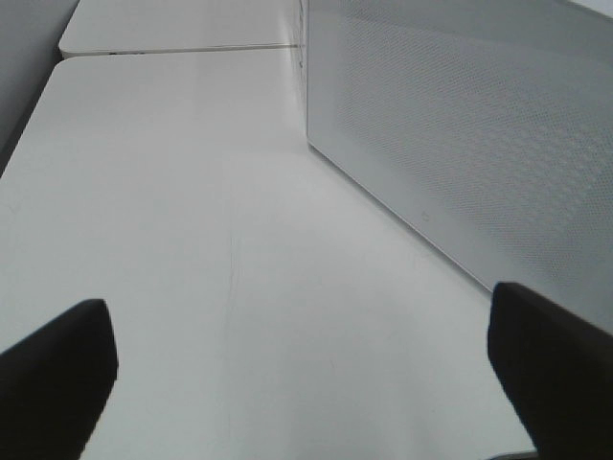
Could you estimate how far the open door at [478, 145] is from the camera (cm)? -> around 34.7 cm
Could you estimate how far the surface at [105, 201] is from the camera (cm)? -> around 49.8 cm
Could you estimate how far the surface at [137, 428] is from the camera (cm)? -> around 34.5 cm
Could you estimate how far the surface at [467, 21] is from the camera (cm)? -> around 30.9 cm
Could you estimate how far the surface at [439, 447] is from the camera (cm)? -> around 33.2 cm
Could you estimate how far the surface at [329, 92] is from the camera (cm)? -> around 46.5 cm
